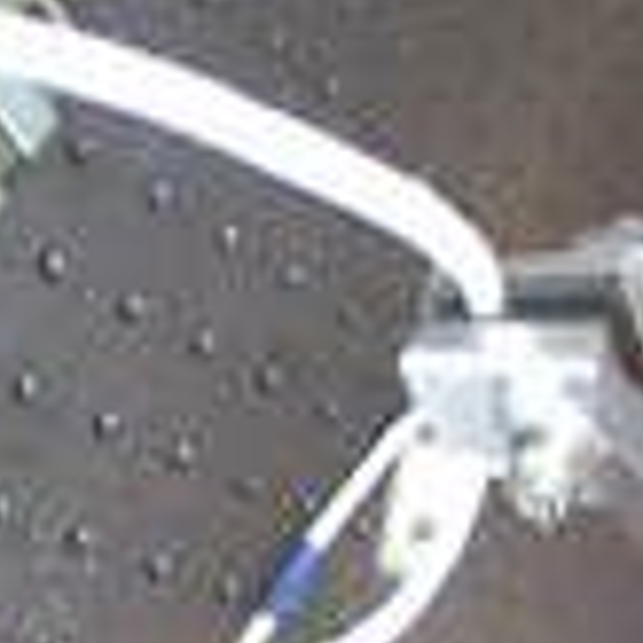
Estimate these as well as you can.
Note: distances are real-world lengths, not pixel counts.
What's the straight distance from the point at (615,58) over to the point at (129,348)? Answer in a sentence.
As the crow flies, the point at (615,58) to the point at (129,348) is 27.5 cm.
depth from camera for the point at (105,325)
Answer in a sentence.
The estimated depth of the point at (105,325) from the camera is 21.7 cm.
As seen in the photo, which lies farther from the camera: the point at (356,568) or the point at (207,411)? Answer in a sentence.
When the point at (356,568) and the point at (207,411) are compared by camera distance, the farther is the point at (356,568).
